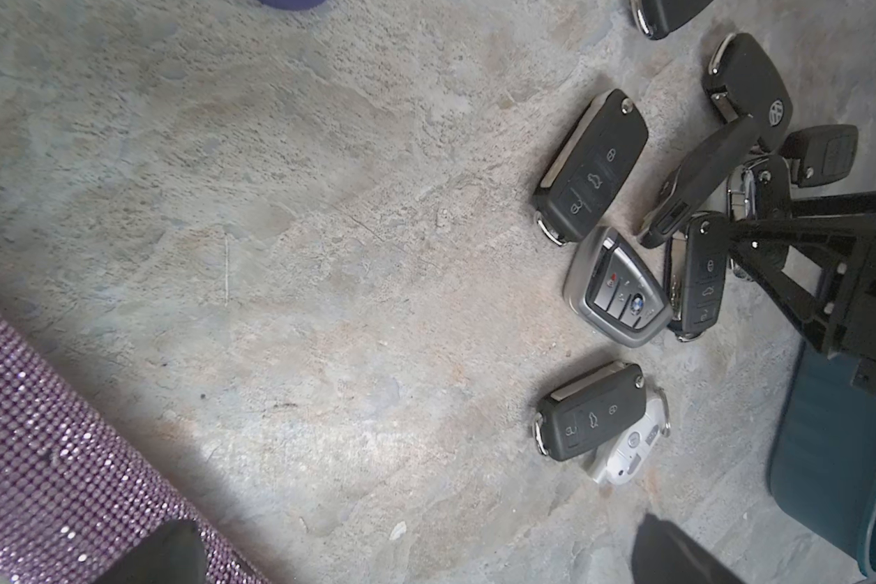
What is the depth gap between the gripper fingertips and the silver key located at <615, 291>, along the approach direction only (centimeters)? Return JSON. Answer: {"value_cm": 13.7}
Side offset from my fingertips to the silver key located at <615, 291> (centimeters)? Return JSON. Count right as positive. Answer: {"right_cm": 9.5}
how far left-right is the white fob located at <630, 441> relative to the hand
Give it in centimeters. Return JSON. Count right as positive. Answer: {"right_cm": 11.5}
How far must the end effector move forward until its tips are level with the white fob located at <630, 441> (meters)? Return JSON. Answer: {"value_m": 0.128}
